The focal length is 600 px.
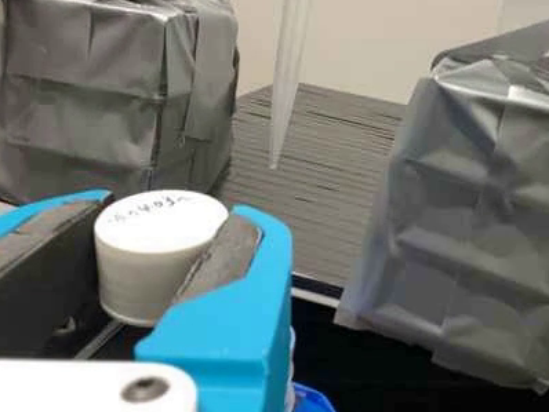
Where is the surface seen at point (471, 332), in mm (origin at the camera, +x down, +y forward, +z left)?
(54, 254, -84)

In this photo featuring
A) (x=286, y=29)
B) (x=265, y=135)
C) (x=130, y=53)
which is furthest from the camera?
(x=265, y=135)

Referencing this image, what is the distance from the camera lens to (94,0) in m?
0.299

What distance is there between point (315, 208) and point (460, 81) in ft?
0.608

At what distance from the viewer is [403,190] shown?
9.56 inches

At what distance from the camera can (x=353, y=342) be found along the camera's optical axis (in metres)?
0.309

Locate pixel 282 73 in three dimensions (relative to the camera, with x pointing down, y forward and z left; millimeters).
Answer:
(-54, 243, -3)

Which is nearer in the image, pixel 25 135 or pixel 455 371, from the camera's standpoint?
pixel 455 371

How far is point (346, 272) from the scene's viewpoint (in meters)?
0.317

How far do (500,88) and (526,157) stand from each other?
0.028 metres

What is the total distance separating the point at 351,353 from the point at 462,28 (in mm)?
578

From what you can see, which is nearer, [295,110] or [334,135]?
[334,135]

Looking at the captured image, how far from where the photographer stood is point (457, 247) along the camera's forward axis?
243 millimetres

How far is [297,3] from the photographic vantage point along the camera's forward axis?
0.238 m

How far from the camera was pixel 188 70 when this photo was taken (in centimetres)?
31.6

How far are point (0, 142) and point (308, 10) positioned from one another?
0.184 meters

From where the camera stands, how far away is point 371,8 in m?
0.794
